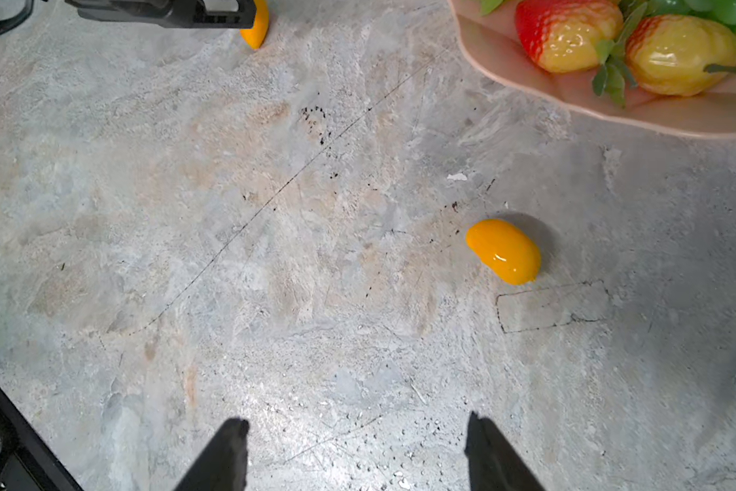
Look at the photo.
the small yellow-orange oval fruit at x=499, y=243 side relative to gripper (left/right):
right
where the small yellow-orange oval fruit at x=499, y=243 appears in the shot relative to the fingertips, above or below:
above
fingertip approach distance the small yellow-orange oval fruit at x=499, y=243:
5 in
